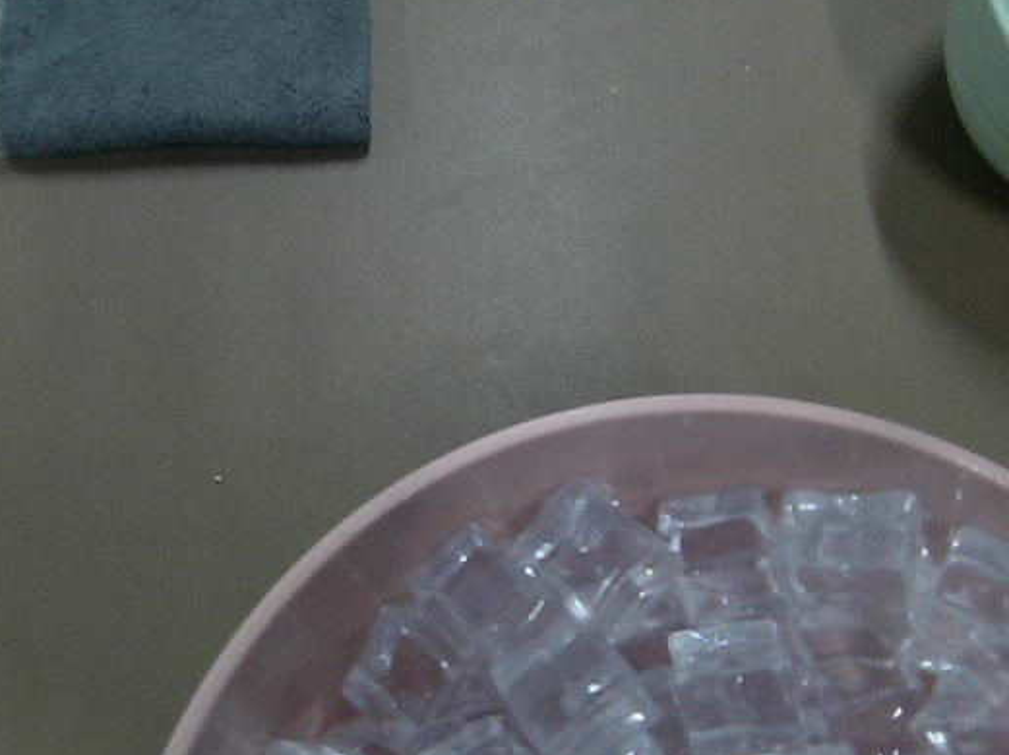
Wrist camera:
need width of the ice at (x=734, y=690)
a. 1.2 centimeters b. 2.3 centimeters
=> b.
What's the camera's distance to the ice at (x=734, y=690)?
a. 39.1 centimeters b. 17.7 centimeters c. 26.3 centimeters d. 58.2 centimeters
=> b.
